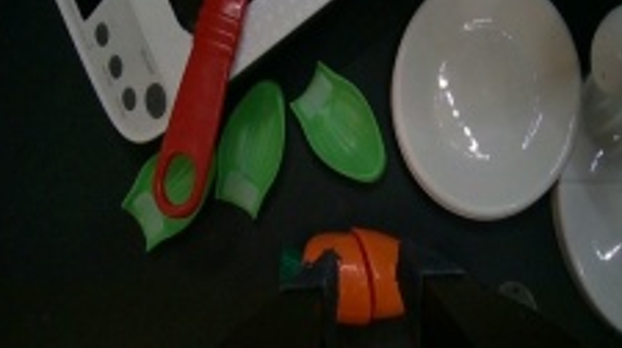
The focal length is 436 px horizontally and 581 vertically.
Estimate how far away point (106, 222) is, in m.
0.26
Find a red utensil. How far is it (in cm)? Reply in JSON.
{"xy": [205, 23], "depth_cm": 21.5}
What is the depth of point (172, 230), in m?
0.25
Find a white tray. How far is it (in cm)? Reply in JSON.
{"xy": [139, 1], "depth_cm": 22.7}
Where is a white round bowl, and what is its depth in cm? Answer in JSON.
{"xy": [490, 89], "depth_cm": 22.8}
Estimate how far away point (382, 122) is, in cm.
24.0
